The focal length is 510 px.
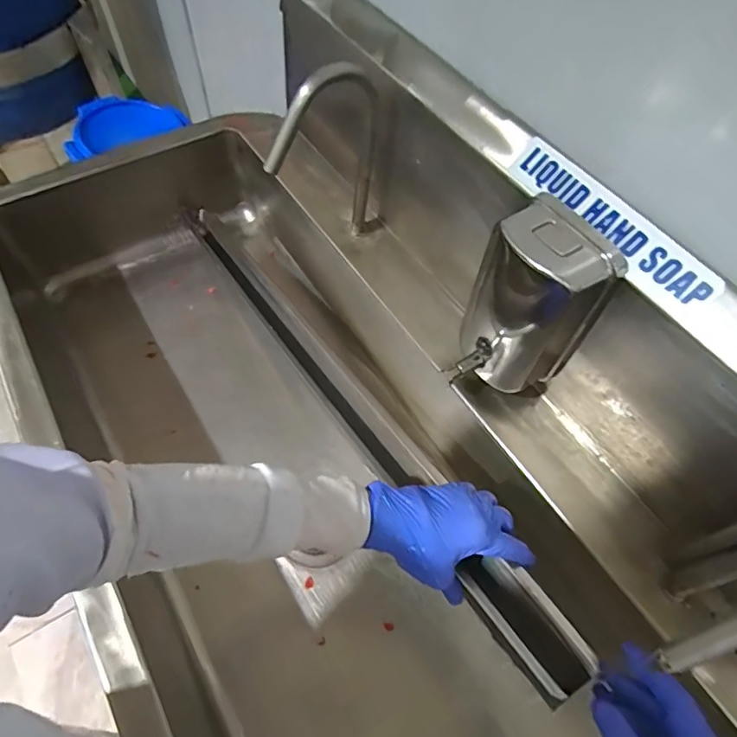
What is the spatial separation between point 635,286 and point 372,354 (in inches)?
21.52

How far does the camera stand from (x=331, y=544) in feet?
1.387

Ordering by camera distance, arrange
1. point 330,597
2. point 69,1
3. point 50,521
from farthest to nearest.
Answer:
point 69,1, point 330,597, point 50,521

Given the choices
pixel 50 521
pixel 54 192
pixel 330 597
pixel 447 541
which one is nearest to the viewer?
pixel 50 521

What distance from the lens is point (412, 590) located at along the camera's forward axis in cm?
96.3

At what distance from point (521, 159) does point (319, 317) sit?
0.599 metres

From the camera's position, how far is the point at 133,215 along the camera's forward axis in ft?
3.020

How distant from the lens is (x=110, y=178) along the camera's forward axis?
0.855 meters

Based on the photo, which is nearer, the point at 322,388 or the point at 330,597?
the point at 330,597

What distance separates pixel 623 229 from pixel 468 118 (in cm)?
21.3

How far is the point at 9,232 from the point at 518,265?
826 mm

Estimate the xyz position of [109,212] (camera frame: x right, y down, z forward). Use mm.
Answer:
(-458, -276, 893)

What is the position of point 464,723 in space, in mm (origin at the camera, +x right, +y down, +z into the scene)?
(165, 609, 867)

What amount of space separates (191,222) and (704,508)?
944mm

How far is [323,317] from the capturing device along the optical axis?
1.038 meters

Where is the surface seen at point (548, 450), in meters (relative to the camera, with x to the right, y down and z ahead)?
(0.218, 0.099, 0.610)

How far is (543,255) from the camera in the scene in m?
0.465

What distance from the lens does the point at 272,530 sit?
398 millimetres

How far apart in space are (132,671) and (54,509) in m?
0.269

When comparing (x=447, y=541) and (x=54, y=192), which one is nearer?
(x=447, y=541)

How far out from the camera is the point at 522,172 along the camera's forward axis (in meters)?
0.516

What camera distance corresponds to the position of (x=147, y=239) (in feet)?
3.171

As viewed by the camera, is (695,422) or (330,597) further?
(330,597)
